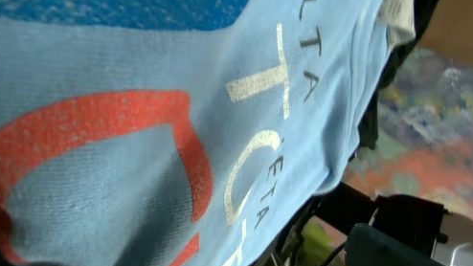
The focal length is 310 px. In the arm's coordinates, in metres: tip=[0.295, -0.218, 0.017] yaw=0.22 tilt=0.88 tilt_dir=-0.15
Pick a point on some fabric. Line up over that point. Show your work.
Fabric: at (146, 80)
Spot straight below the gripper: (165, 205)
Error right in the picture ≈ 0.005 m, ignoring height (the point only appears left of the landing spot because of the viewpoint)
Error up in the picture ≈ 0.043 m
Picture right, in the arm's axes = (cos(yaw), sin(yaw)) = (cos(0.22), sin(0.22)) = (0.976, 0.218)
Picture up, in the arm's axes = (-sin(yaw), cos(yaw)) = (-0.218, 0.976)
Move = error right · picture right + error up · picture up = 0.005 · (0.976, 0.218) + 0.043 · (-0.218, 0.976) = (-0.004, 0.043) m
Goal = tip + move = (0.295, -0.218) + (-0.004, 0.043) = (0.291, -0.175) m
Distance to move = √((-0.004)² + 0.043²) = 0.043 m
Lined up before the move (within 0.02 m)? 0.043 ≥ 0.02, so no
